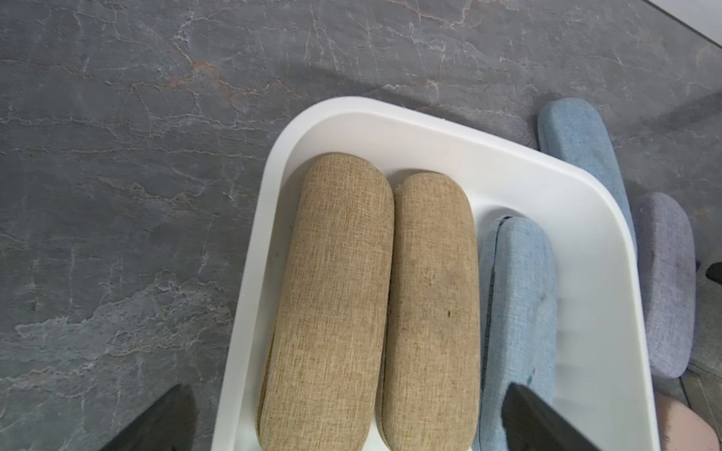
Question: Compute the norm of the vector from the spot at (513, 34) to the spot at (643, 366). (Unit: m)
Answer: 0.289 m

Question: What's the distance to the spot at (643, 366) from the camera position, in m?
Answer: 0.221 m

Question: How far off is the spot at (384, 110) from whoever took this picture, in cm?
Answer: 17.5 cm

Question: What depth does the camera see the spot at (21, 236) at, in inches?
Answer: 6.5 in

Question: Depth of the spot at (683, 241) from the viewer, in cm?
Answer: 34.0 cm

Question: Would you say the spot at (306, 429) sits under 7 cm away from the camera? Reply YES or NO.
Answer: NO

